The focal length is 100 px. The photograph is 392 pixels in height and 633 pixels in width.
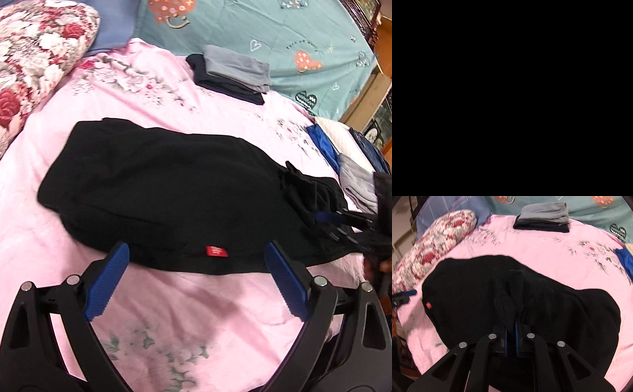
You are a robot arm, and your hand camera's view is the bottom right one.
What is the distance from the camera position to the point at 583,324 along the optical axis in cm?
9.7

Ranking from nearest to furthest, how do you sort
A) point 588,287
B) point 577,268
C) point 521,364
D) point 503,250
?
point 521,364 → point 588,287 → point 577,268 → point 503,250

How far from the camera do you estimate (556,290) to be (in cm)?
14.9

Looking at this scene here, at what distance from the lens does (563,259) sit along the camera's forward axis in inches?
9.03

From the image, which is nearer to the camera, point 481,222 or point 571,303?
point 571,303

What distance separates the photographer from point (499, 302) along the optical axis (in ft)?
0.45

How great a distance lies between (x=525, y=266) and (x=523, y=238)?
17.6cm

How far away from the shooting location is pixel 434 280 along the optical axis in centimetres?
23.5

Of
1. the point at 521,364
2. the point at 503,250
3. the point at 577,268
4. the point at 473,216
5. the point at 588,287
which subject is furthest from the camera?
the point at 473,216

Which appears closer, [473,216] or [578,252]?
[578,252]

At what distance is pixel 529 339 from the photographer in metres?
0.07

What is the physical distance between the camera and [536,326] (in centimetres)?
12.5

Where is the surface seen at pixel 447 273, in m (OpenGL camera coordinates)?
(-0.189, 0.059, -0.237)

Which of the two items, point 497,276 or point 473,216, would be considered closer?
point 497,276

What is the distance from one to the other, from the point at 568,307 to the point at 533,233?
1.096 feet

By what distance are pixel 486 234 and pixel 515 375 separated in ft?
1.72

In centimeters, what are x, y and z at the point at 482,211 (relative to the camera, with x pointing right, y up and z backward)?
(-19.9, 54.5, -45.0)

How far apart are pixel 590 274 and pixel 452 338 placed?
1.096 ft

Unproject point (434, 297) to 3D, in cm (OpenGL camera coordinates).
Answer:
(-19.8, -1.1, -19.2)

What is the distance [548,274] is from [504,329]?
0.17 meters

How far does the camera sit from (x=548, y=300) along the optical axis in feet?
0.45

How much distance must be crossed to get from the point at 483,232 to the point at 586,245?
0.49 metres

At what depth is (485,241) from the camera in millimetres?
372
